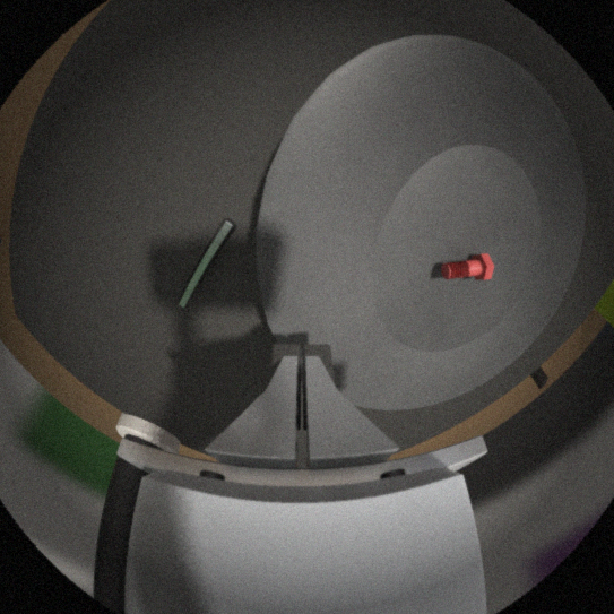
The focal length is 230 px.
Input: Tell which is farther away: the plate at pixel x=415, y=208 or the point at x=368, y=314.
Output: the point at x=368, y=314
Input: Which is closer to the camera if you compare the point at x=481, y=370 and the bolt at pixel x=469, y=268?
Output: the bolt at pixel x=469, y=268
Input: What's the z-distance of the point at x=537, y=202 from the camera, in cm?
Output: 7.0 centimetres
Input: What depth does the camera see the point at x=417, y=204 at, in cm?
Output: 7.8 centimetres
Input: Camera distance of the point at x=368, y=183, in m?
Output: 0.069 metres
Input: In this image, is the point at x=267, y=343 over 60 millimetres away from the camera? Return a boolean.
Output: true
